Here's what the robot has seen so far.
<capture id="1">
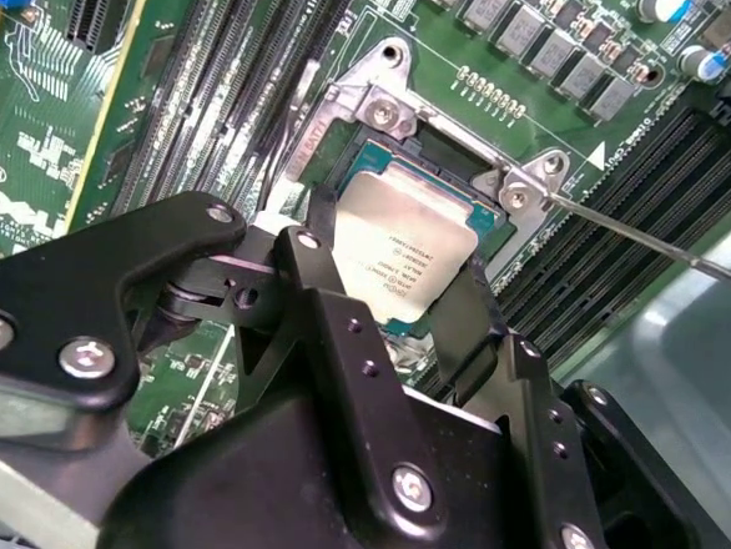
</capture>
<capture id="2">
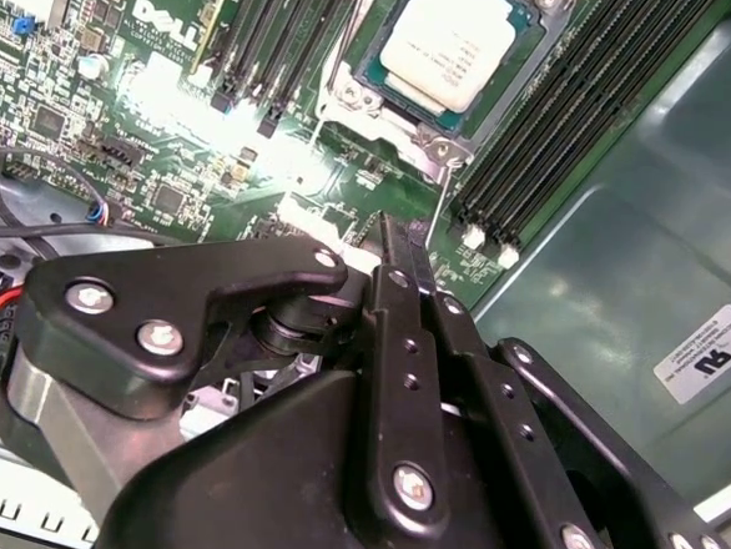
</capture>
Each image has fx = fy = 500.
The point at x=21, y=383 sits 3 inches from the camera.
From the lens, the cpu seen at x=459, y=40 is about 8 inches away.
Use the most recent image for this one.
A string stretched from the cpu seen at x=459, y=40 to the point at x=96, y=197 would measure 7 inches.
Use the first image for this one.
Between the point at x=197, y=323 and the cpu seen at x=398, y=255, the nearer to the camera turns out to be the point at x=197, y=323.
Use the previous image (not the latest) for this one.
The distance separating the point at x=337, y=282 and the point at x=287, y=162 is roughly 2 inches.
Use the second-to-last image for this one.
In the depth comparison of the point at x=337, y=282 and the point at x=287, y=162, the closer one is the point at x=337, y=282.
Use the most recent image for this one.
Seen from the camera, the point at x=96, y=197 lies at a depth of 8 inches.
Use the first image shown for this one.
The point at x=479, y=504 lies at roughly 3 inches from the camera.
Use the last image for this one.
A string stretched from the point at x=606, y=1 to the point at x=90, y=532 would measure 13 inches.
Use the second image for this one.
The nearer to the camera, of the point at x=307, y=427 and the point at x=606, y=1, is the point at x=307, y=427.
